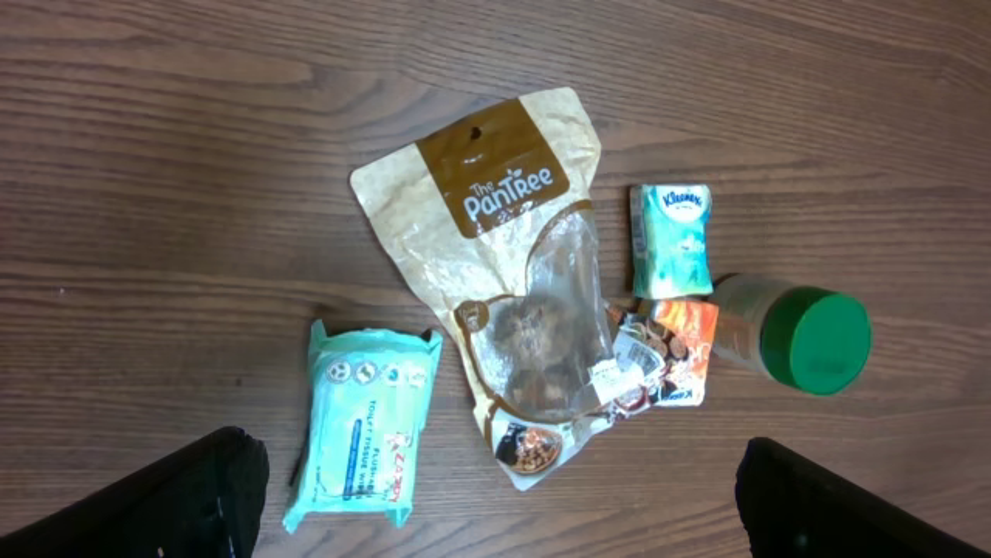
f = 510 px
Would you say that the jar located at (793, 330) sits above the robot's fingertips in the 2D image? Yep.
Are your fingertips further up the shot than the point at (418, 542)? Yep.
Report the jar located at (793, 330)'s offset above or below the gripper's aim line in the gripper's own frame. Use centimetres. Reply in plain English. The TCP, moving up or down in the gripper frame to center on the jar located at (793, 330), needs to go 8.7 centimetres down.
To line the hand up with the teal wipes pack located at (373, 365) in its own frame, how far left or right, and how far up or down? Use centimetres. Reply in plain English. The sideways and vertical offset from the gripper's axis to the teal wipes pack located at (373, 365) is 7.2 centimetres to the left and 10.1 centimetres down.
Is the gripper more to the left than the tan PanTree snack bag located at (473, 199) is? Nope.
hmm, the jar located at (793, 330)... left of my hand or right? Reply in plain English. In this image, the jar located at (793, 330) sits on the gripper's right.
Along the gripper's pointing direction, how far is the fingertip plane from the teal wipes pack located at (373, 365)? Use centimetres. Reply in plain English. The axial distance from the jaws to the teal wipes pack located at (373, 365) is 17.1 centimetres.
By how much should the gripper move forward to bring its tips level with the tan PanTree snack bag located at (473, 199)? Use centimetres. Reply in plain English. To be level with the tan PanTree snack bag located at (473, 199), the gripper must still advance 20.6 centimetres.
